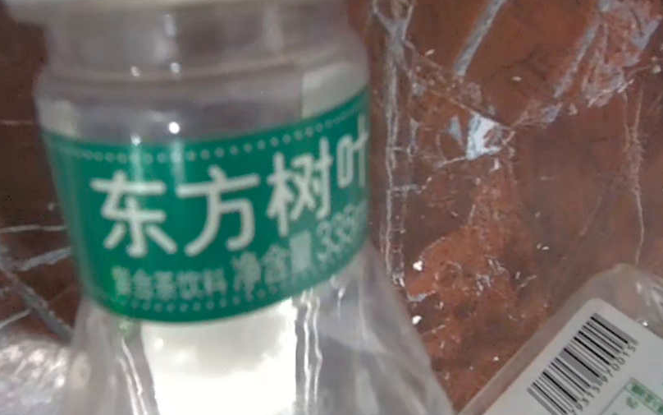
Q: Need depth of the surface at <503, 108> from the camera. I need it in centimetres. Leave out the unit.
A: 13.4
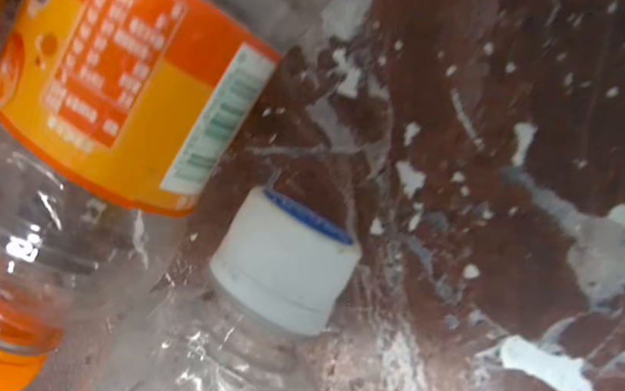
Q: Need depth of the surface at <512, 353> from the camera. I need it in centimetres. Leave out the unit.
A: 15.8
